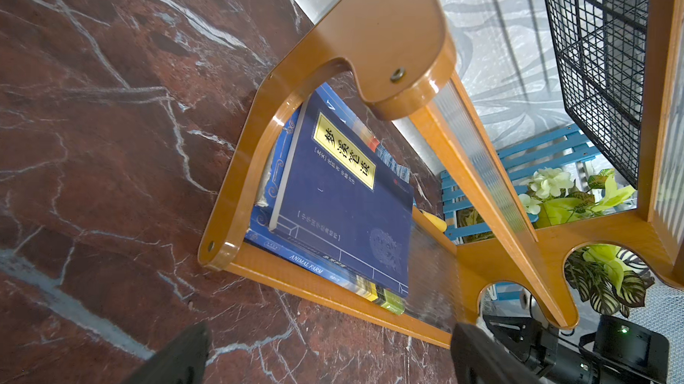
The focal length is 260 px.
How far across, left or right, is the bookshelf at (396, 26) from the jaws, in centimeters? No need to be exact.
3 centimeters to the right

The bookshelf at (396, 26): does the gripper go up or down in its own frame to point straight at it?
up

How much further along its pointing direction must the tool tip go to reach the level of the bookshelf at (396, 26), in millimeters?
approximately 72 millimeters

